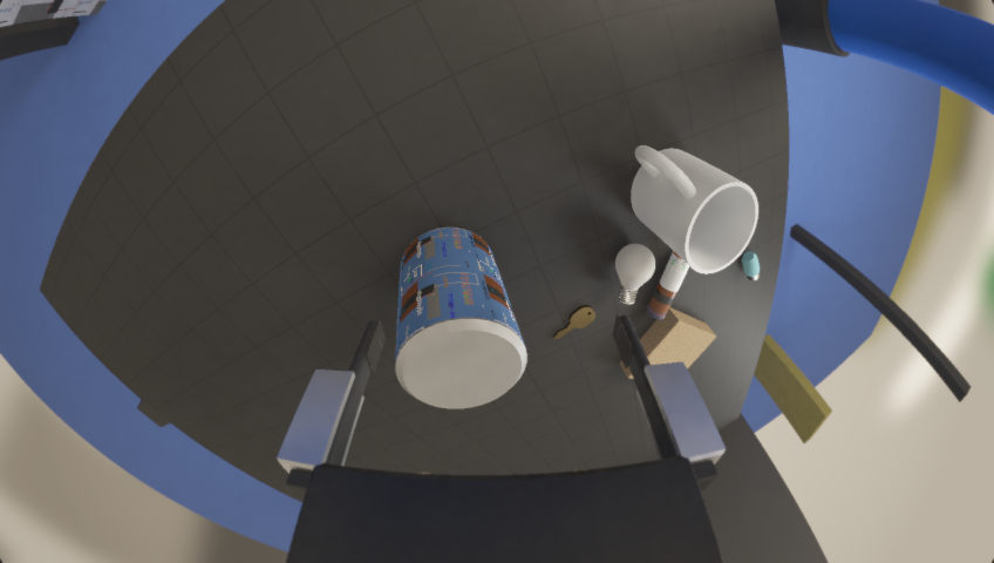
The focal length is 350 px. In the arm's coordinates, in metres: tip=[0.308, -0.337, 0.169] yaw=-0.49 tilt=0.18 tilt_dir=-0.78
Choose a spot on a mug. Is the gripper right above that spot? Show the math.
Mug: pixel (680, 210)
Where the gripper would land: (463, 203)
Gap right in the picture ~ 0.138 m
Gap up in the picture ~ 0.011 m
Picture right, in the arm's axes = (cos(yaw), sin(yaw)) = (cos(-0.49), sin(-0.49)) = (0.882, -0.471)
Picture up, in the arm's axes = (-sin(yaw), cos(yaw)) = (0.471, 0.882)
Move = gap right * picture right + gap up * picture up = 0.138 * (0.882, -0.471) + 0.011 * (0.471, 0.882) = (0.127, -0.055) m
New position = tip + move = (0.308, -0.337) + (0.127, -0.055) = (0.435, -0.392) m
Length of the move = sqrt(0.127**2 + (-0.055)**2) = 0.138 m
Lined up (within 0.02 m)? 0.138 >= 0.02, so no
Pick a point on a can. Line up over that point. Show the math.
Can: pixel (455, 323)
Where the gripper would land: (463, 203)
Gap right in the picture ~ -0.017 m
Gap up in the picture ~ -0.017 m
Picture right, in the arm's axes = (cos(yaw), sin(yaw)) = (cos(-0.49), sin(-0.49)) = (0.882, -0.471)
Picture up, in the arm's axes = (-sin(yaw), cos(yaw)) = (0.471, 0.882)
Move = gap right * picture right + gap up * picture up = -0.017 * (0.882, -0.471) + (-0.017) * (0.471, 0.882) = (-0.023, -0.007) m
New position = tip + move = (0.308, -0.337) + (-0.023, -0.007) = (0.285, -0.344) m
Length of the move = sqrt((-0.023)**2 + (-0.007)**2) = 0.024 m
Lined up before the move (within 0.02 m)? 0.024 >= 0.02, so no
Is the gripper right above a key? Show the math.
Key: pixel (577, 320)
Where the gripper would land: (463, 203)
Gap right in the picture ~ 0.100 m
Gap up in the picture ~ -0.128 m
Picture right, in the arm's axes = (cos(yaw), sin(yaw)) = (cos(-0.49), sin(-0.49)) = (0.882, -0.471)
Picture up, in the arm's axes = (-sin(yaw), cos(yaw)) = (0.471, 0.882)
Move = gap right * picture right + gap up * picture up = 0.100 * (0.882, -0.471) + (-0.128) * (0.471, 0.882) = (0.028, -0.160) m
New position = tip + move = (0.308, -0.337) + (0.028, -0.160) = (0.336, -0.497) m
Length of the move = sqrt(0.028**2 + (-0.160)**2) = 0.162 m
Lined up (within 0.02 m)? 0.162 >= 0.02, so no
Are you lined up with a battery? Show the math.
Battery: pixel (667, 286)
Where the gripper would land: (463, 203)
Gap right in the picture ~ 0.186 m
Gap up in the picture ~ -0.092 m
Picture right, in the arm's axes = (cos(yaw), sin(yaw)) = (cos(-0.49), sin(-0.49)) = (0.882, -0.471)
Picture up, in the arm's axes = (-sin(yaw), cos(yaw)) = (0.471, 0.882)
Move = gap right * picture right + gap up * picture up = 0.186 * (0.882, -0.471) + (-0.092) * (0.471, 0.882) = (0.121, -0.169) m
New position = tip + move = (0.308, -0.337) + (0.121, -0.169) = (0.429, -0.506) m
Length of the move = sqrt(0.121**2 + (-0.169)**2) = 0.208 m
Lined up (within 0.02 m)? 0.208 >= 0.02, so no
